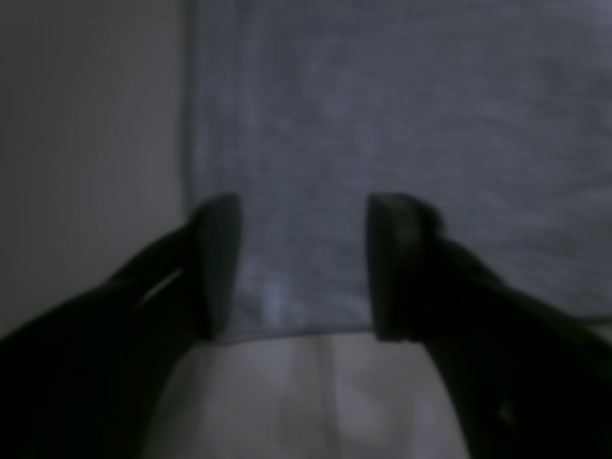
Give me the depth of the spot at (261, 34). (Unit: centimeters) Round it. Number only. 19
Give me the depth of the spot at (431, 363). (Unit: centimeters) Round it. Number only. 16
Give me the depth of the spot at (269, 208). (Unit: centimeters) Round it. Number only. 18
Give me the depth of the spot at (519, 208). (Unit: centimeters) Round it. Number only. 16
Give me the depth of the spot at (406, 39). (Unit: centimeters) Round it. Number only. 18
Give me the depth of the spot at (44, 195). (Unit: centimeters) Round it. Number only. 20
